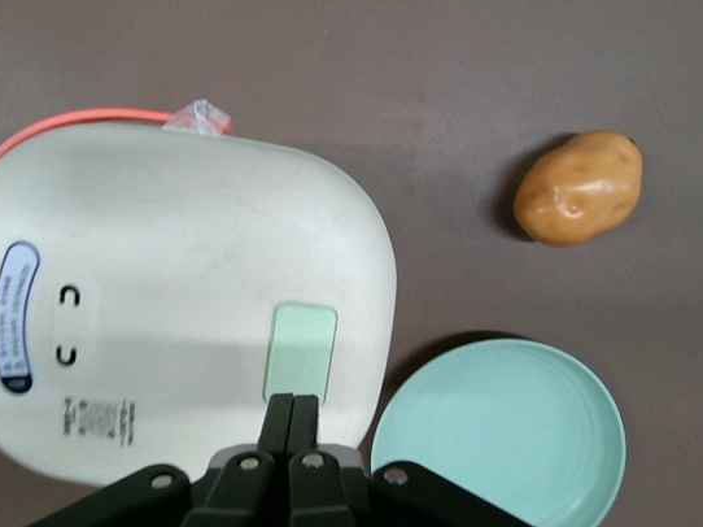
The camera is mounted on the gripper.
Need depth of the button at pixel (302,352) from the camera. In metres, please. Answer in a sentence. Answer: Looking through the camera, the button at pixel (302,352) is about 0.202 metres away.
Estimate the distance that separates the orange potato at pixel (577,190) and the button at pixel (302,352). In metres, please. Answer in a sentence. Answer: The segment joining the orange potato at pixel (577,190) and the button at pixel (302,352) has a length of 0.226 metres.
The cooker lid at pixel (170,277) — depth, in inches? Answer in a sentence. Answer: Looking through the camera, the cooker lid at pixel (170,277) is about 7.7 inches away.
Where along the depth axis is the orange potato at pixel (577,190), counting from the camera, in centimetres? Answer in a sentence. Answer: The distance from the camera to the orange potato at pixel (577,190) is 32.4 centimetres.
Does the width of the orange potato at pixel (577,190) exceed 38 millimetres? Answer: Yes.
